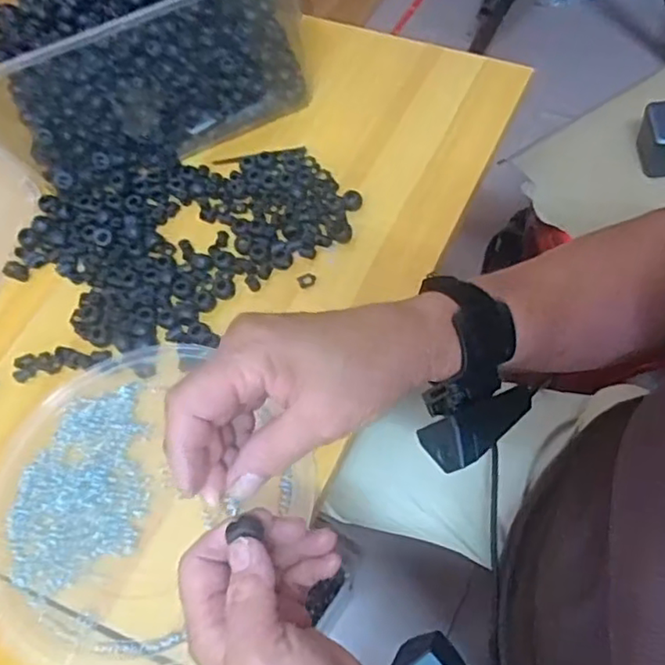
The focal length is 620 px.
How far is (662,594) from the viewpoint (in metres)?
0.23

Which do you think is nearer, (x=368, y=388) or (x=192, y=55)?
(x=368, y=388)

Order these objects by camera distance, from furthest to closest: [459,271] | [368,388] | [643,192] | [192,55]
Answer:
[459,271]
[192,55]
[643,192]
[368,388]

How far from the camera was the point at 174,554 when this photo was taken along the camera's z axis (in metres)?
0.45

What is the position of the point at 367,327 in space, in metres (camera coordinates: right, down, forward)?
(0.020, -0.001, 0.305)

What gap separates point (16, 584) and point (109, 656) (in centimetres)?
9.3

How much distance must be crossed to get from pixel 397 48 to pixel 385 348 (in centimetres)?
46.6

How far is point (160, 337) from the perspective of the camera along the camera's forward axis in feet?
1.77

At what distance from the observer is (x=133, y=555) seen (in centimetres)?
45.4

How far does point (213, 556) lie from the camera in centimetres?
31.3

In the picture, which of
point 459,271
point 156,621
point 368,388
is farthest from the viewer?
point 459,271

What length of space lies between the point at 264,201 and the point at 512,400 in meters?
0.32

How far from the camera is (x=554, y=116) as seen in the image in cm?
122.6

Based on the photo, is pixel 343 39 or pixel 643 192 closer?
pixel 643 192

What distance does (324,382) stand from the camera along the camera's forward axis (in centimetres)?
28.4

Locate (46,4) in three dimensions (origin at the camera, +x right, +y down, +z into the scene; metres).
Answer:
(-0.265, -0.316, 0.718)

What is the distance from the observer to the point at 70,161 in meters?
0.64

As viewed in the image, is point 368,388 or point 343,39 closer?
point 368,388

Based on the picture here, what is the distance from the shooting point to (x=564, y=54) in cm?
128.3

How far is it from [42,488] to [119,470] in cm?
5.5

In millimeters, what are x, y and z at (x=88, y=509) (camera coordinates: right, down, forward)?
(-165, 129, 475)

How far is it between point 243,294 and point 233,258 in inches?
1.42

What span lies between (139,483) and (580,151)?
1.719ft
